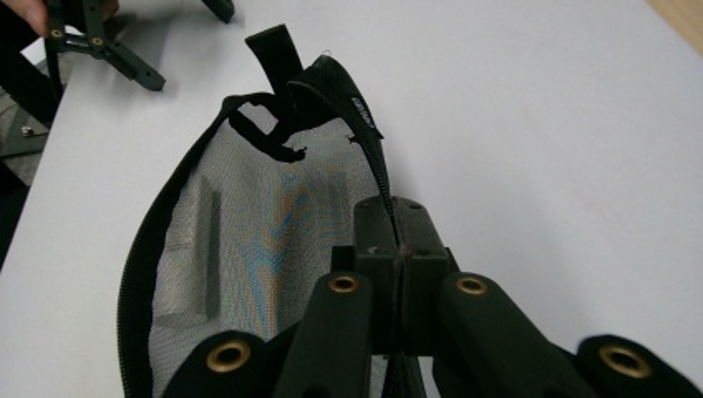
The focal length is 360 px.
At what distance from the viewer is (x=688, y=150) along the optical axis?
23.3cm

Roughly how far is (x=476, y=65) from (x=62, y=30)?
12.11 inches

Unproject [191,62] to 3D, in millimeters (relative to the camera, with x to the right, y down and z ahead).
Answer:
(-138, -118, 310)

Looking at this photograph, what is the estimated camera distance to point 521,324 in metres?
0.059

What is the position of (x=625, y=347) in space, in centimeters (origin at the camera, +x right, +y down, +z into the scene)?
(4.3, 2.3, 5.6)

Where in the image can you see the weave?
[249,224]

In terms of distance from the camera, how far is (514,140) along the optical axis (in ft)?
0.808

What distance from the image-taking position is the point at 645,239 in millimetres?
206

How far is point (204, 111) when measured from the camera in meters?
0.279

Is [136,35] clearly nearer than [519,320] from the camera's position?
No

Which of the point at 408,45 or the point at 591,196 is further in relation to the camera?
the point at 408,45

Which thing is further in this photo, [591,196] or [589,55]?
[589,55]

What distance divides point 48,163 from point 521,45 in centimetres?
37.8

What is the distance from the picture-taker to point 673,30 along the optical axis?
0.947 feet

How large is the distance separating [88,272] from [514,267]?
0.833 feet

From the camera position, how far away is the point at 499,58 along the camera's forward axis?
0.286 m

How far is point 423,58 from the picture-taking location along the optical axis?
0.292m

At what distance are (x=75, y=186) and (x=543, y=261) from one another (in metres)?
0.311
